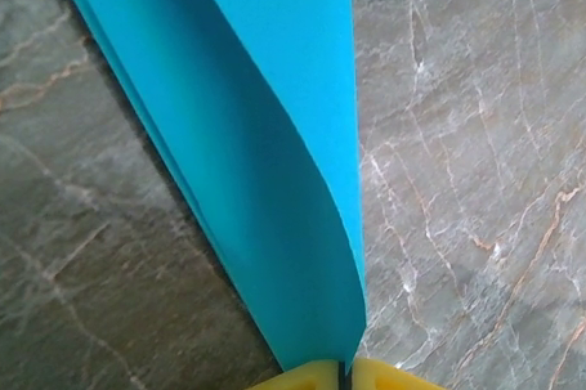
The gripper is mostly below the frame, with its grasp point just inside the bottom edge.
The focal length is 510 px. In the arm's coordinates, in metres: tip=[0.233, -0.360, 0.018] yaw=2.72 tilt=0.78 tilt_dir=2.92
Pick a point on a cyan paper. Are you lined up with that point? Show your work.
Cyan paper: at (255, 81)
Spot straight below the gripper: (318, 368)
Gap right in the image ≈ -0.014 m
Gap up in the image ≈ 0.056 m
Image right, in the arm's axes = (cos(yaw), sin(yaw)) = (cos(2.72), sin(2.72)) = (-0.912, 0.409)
Image up, in the arm's axes = (-sin(yaw), cos(yaw)) = (-0.409, -0.912)
Move = gap right · image right + gap up · image up = -0.014 · (-0.912, 0.409) + 0.056 · (-0.409, -0.912) = (-0.010, -0.057) m
Target = tip + move = (0.233, -0.360) + (-0.010, -0.057) = (0.223, -0.417) m
Distance to move = √((-0.010)² + (-0.057)²) = 0.058 m
Lined up (within 0.02 m)? 0.058 ≥ 0.02, so no
